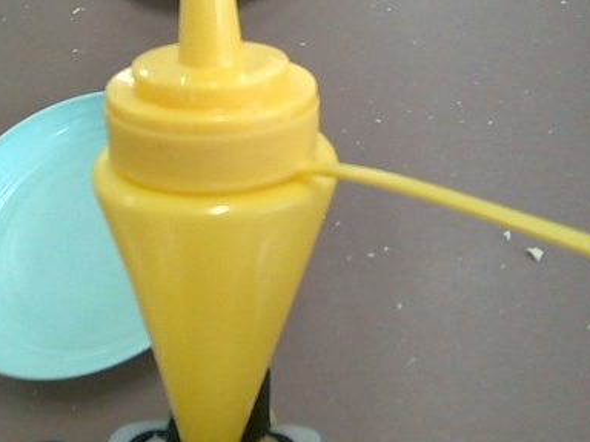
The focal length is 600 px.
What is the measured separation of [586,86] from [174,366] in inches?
14.75

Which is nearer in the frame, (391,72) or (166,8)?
(391,72)

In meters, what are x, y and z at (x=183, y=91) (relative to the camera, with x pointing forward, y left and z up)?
(0.081, 0.016, 0.018)

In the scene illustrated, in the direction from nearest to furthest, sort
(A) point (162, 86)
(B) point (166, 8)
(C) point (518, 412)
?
(A) point (162, 86) → (C) point (518, 412) → (B) point (166, 8)

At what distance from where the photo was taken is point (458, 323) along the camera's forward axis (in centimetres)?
32.2

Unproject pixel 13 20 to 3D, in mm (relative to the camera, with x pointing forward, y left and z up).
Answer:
(497, 246, 175)

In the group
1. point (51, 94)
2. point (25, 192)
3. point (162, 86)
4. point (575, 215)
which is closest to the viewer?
point (162, 86)

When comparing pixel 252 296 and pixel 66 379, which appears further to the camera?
pixel 66 379

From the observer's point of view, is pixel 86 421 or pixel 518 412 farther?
pixel 86 421

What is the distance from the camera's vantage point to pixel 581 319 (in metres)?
0.32

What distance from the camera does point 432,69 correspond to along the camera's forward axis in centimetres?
41.2

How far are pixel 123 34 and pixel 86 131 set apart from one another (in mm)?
109

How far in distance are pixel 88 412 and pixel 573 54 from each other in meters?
0.38

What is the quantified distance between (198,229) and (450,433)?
0.25 m

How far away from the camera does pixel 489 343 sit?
31.5 cm

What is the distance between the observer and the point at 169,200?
0.279 ft

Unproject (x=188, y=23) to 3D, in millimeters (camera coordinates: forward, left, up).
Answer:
(84, 15, 28)

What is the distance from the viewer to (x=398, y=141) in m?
0.39

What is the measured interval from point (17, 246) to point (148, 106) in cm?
33.2

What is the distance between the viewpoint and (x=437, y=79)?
40.7 cm

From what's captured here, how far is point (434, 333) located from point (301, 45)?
9.26 inches

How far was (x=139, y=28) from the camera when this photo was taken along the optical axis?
18.61 inches

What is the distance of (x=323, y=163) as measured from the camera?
0.295 ft
